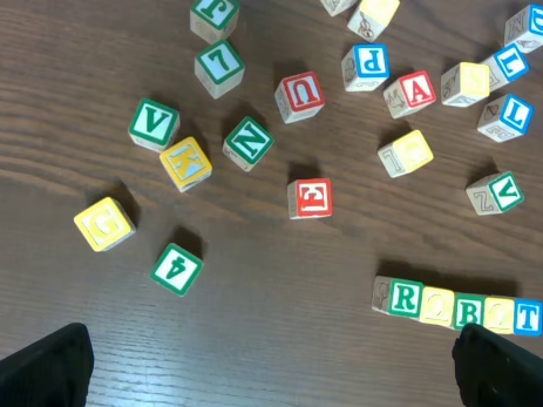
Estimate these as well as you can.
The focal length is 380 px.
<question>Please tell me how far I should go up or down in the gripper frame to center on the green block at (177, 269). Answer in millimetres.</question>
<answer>The up/down move of the end effector in its own frame that lines it up with the green block at (177, 269) is 92mm down.</answer>
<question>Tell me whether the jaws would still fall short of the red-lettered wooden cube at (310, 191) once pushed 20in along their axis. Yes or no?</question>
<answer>No.</answer>
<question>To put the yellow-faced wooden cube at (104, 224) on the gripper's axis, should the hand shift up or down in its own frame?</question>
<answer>You'd move down.</answer>
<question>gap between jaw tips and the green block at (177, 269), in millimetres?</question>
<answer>I estimate 201mm.</answer>
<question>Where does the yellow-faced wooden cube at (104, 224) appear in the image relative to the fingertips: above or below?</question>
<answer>The yellow-faced wooden cube at (104, 224) appears above the fingertips in the image.</answer>
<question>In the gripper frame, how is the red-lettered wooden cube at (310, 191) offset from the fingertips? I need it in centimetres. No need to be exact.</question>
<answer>Move the gripper 3cm right, 5cm down and 21cm forward.</answer>
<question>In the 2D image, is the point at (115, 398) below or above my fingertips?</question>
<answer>The point at (115, 398) appears below the fingertips in the 2D image.</answer>
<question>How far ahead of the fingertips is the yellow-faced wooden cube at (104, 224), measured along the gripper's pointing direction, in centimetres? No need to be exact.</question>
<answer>Approx. 17cm.</answer>
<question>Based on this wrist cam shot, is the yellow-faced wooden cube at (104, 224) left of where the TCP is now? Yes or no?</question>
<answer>Yes.</answer>
